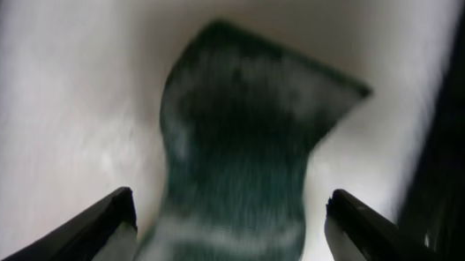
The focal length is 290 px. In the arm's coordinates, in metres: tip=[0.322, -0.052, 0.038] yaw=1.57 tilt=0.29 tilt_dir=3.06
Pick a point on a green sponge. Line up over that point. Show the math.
Green sponge: at (238, 146)
Going straight down, the gripper lands at: (228, 180)
Gap right in the picture: about 0.004 m
Gap up in the picture: about 0.014 m
Picture right, in the arm's axes = (cos(yaw), sin(yaw)) = (cos(1.57), sin(1.57)) = (0.001, 1.000)
Picture up, in the arm's axes = (-sin(yaw), cos(yaw)) = (-1.000, 0.001)
Move = gap right * picture right + gap up * picture up = 0.004 * (0.001, 1.000) + 0.014 * (-1.000, 0.001) = (-0.014, 0.004) m
New position = tip + move = (0.322, -0.052) + (-0.014, 0.004) = (0.308, -0.048) m
Length of the move = sqrt((-0.014)^2 + 0.004^2) = 0.015 m
Already lined up (within 0.02 m)? 0.015 < 0.02, so yes
